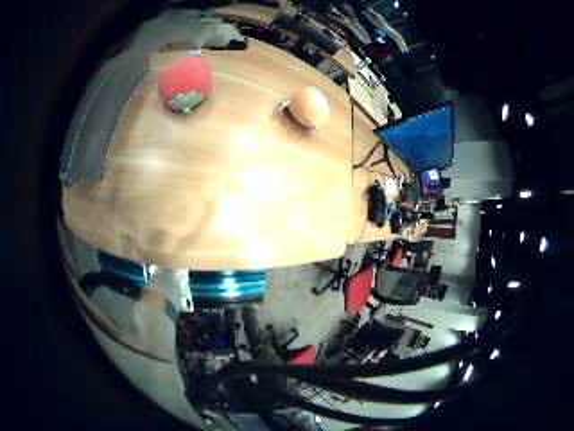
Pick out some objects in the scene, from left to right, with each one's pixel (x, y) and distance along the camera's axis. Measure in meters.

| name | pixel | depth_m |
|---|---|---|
| orange ball | [309, 106] | 0.291 |
| black office chair | [339, 273] | 1.268 |
| red office chair | [359, 286] | 0.987 |
| black office chair | [393, 284] | 1.078 |
| red office chair | [397, 252] | 1.621 |

